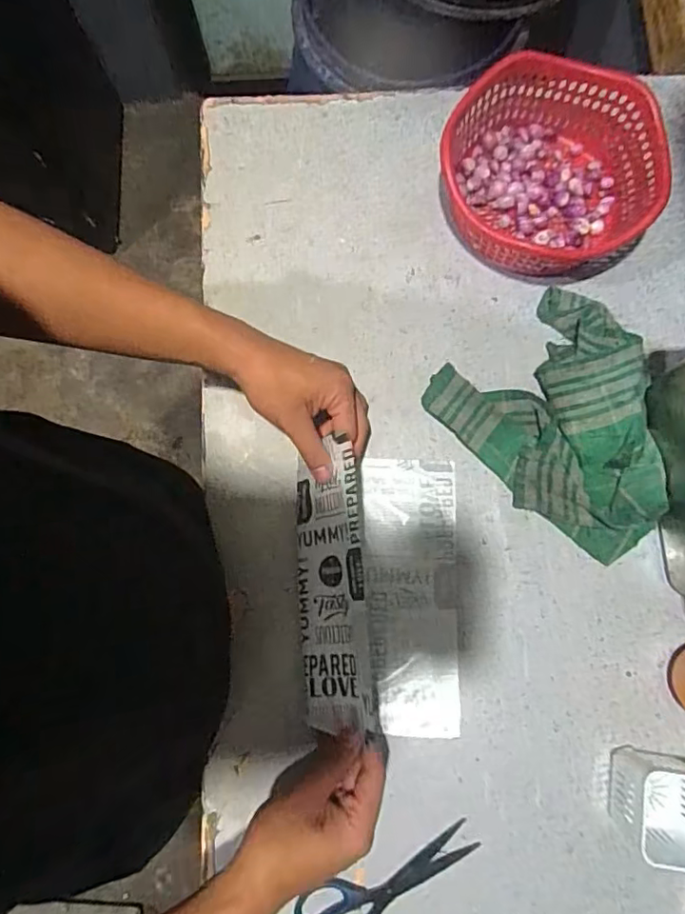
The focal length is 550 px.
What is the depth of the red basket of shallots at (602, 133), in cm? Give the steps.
Endpoints: (439, 166), (671, 166)
Actual size ~ 25.1 cm
Apparent size = 671 - 439 = 232 px
Distance from the camera = focal length * actual size / apparent size = 550 * 25.1 / 232 = 59.5 cm
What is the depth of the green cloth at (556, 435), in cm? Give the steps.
Endpoints: (448, 363), (628, 552)
Actual size ~ 26.6 cm
Apparent size = sqrt((628 - 448)**2 + (552 - 363)**2) = 261 px
Distance from the camera = focal length * actual size / apparent size = 550 * 26.6 / 261 = 56.1 cm
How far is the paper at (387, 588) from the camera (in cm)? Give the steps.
Endpoints: (376, 458), (384, 735)
Actual size ~ 25.8 cm
Apparent size = sqrt((384 - 376)**2 + (735 - 458)**2) = 277 px
Distance from the camera = focal length * actual size / apparent size = 550 * 25.8 / 277 = 51.2 cm
